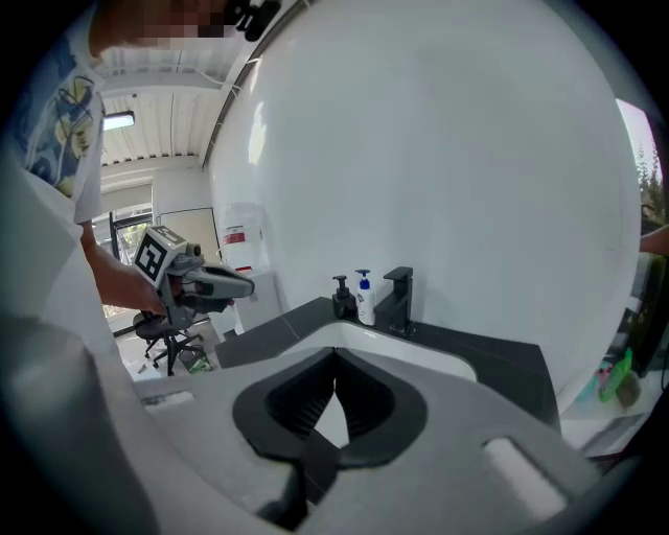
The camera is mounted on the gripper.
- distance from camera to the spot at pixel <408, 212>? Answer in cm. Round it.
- Approximately 39 cm.
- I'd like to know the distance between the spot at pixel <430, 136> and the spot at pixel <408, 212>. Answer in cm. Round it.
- Approximately 21 cm.
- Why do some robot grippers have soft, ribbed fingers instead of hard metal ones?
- Soft, ribbed fingers bend around an object's shape, giving a secure hold with less risk of damage.
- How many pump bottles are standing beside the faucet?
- Two
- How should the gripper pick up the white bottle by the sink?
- Grip it gently around the middle of its body and keep it upright, without pressing the pump.
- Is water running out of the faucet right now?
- No, it isn't.
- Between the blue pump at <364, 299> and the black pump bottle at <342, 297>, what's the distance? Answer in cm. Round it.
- Approximately 10 cm.
